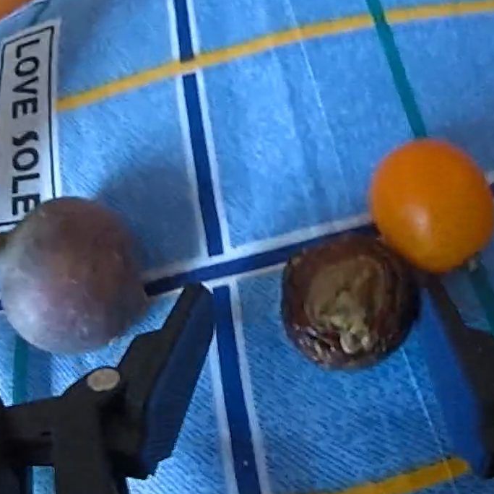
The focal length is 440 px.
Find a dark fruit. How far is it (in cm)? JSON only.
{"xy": [65, 266], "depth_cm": 10.5}
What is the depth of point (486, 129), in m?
0.156
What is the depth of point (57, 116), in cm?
16.0
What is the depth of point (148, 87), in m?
0.162
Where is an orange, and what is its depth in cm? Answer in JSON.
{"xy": [430, 200], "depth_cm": 11.5}
